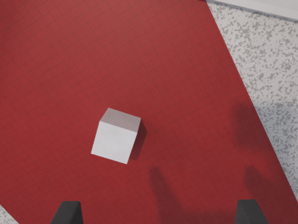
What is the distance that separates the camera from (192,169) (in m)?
0.30

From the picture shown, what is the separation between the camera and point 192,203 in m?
0.32

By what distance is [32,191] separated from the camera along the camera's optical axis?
330mm

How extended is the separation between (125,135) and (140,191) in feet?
0.36

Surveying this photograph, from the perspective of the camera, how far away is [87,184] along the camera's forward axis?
1.053 ft

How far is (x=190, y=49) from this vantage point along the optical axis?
0.25m

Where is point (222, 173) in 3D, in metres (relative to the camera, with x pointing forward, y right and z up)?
(0.303, 0.093, -0.078)

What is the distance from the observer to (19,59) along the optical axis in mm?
268

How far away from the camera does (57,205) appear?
336 millimetres

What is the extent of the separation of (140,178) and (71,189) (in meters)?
0.09

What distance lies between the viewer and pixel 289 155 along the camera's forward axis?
0.29 meters

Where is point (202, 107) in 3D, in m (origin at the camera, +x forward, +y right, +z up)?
(0.273, 0.060, 0.005)

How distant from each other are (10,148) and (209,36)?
27.0 centimetres

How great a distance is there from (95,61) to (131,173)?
5.67 inches
